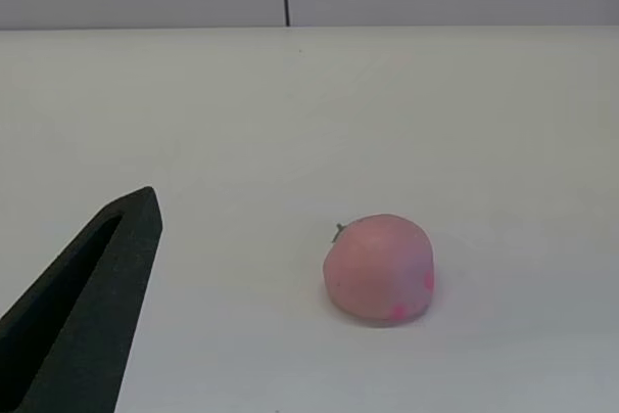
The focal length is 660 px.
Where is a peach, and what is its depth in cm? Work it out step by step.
Pixel: (379, 267)
Opposite edges: (323, 278), (434, 264)
Size in the image = sqrt((434 - 323)^2 + (278 - 264)^2) = 112 px
True size ≈ 6.0 cm
Distance = focal length * true size / size in the image = 660 * 6.0 / 112 = 35.4 cm
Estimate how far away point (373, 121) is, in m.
0.534
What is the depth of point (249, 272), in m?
0.402
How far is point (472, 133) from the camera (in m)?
0.514
